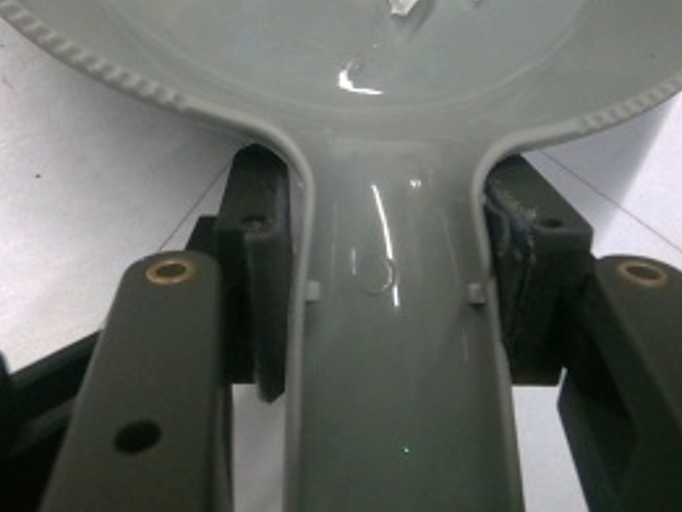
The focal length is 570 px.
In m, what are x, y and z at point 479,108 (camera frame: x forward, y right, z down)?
(0.115, 0.028, -0.030)

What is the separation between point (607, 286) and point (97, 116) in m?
0.10

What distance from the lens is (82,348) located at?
0.250ft

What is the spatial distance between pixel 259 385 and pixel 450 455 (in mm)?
31

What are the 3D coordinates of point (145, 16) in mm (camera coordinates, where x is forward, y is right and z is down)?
(115, -40, -49)

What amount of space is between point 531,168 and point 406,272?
0.03m

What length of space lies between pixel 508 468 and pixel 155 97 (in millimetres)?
77

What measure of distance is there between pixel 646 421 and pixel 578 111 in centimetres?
5.9

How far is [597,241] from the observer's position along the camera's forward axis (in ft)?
0.43

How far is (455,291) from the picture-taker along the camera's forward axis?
0.09 m

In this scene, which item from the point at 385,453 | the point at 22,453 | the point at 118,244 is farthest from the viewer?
the point at 118,244

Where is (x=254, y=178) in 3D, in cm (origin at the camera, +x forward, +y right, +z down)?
(9.7, -1.5, -1.3)

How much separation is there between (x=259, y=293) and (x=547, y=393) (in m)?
0.07

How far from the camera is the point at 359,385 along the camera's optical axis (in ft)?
0.28

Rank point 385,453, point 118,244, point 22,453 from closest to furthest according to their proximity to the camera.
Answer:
point 22,453
point 385,453
point 118,244

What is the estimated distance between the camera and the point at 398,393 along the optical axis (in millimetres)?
86

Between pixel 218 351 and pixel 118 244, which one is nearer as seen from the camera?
pixel 218 351

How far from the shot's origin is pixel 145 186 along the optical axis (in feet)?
0.39

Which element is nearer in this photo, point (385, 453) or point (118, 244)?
point (385, 453)

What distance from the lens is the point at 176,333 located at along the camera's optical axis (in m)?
0.07

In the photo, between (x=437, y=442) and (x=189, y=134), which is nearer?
(x=437, y=442)

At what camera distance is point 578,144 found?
135 mm

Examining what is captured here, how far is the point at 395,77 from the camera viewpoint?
121 mm
